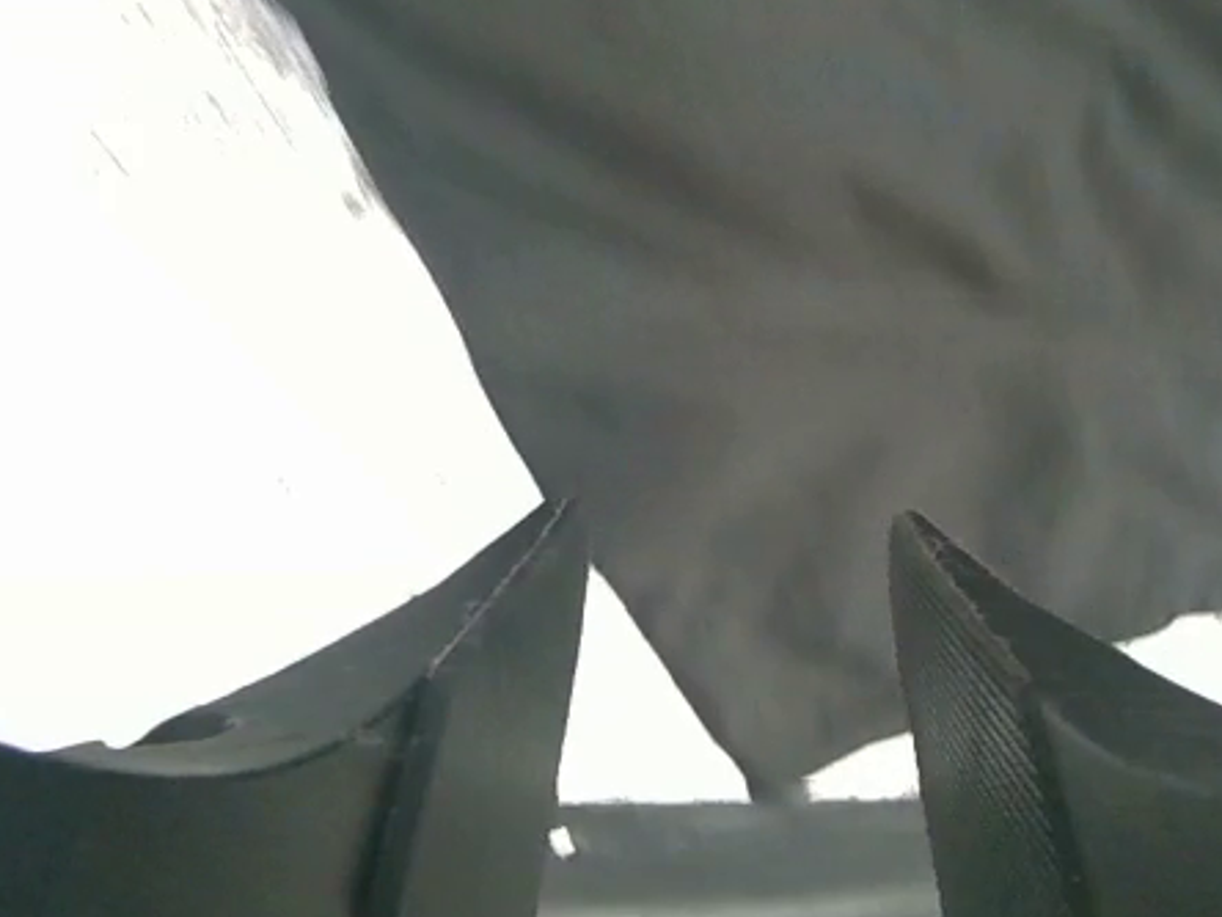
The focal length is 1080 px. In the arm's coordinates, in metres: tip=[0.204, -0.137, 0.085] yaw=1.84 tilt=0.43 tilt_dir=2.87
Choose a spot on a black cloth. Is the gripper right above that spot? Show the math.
Black cloth: at (873, 119)
Spot straight below the gripper: (649, 318)
Offset right in the image ≈ 0.042 m
Offset up in the image ≈ 0.037 m
Image right, in the arm's axes = (cos(yaw), sin(yaw)) = (cos(1.84), sin(1.84)) = (-0.266, 0.964)
Image up, in the arm's axes = (-sin(yaw), cos(yaw)) = (-0.964, -0.266)
Move = offset right * image right + offset up * image up = 0.042 * (-0.266, 0.964) + 0.037 * (-0.964, -0.266) = (-0.047, 0.031) m
Target = tip + move = (0.204, -0.137) + (-0.047, 0.031) = (0.157, -0.106) m
Length of the move = sqrt((-0.047)^2 + 0.031^2) = 0.056 m
Lined up (within 0.02 m)? 0.056 >= 0.02, so no
